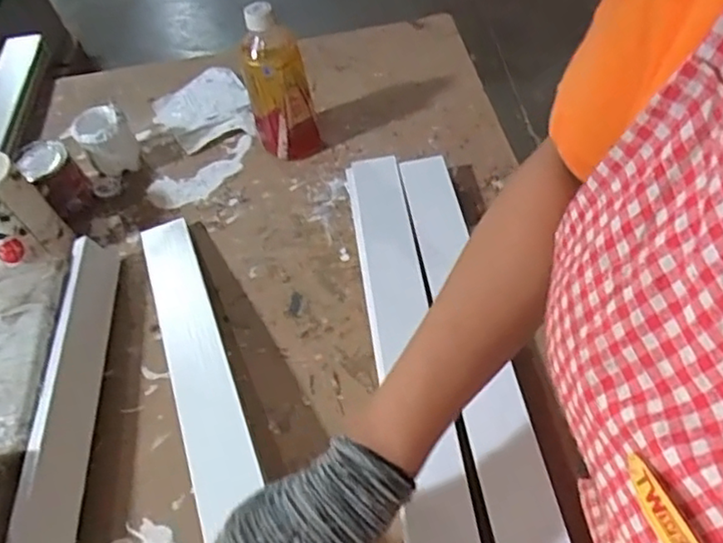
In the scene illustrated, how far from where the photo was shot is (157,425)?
59.4 centimetres

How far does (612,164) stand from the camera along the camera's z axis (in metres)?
0.249

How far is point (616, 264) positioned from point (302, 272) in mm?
470

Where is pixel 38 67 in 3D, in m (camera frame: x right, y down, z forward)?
(-0.503, -0.318, 1.016)

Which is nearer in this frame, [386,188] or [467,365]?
[467,365]

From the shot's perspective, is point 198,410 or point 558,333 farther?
point 198,410

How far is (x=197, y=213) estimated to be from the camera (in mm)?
754

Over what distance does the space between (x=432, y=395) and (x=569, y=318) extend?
14.4cm

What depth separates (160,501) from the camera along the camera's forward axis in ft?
1.806

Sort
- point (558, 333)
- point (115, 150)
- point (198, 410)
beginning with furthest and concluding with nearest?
point (115, 150) → point (198, 410) → point (558, 333)

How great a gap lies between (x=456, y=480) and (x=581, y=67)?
299 millimetres

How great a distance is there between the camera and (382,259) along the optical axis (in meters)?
0.676

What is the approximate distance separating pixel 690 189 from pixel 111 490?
1.710ft

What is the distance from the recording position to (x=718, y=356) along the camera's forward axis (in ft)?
0.652

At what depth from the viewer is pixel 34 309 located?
619 millimetres

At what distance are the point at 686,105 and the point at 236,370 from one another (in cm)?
48.6

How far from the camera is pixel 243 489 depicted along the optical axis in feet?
1.803

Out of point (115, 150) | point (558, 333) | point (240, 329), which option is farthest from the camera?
point (115, 150)

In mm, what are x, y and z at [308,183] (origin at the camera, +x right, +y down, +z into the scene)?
(-62, -105, 769)

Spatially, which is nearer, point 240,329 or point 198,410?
point 198,410

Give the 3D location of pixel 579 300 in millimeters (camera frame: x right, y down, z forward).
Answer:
(86, 11, 256)

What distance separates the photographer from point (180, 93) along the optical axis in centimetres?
88.8

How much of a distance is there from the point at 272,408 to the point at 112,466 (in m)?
0.146
